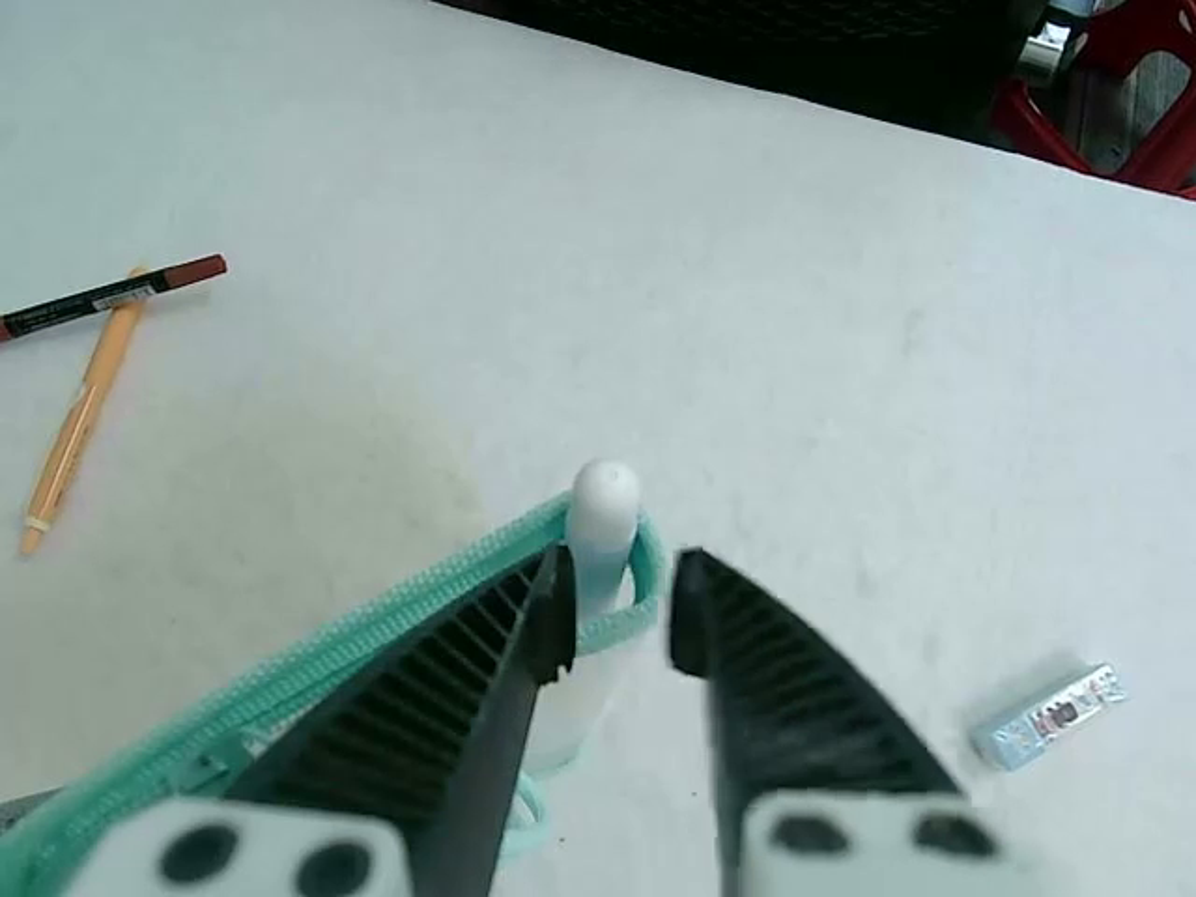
### The length of the small wrapped block at pixel (1056,714) is what?
My estimate is 0.067 metres.

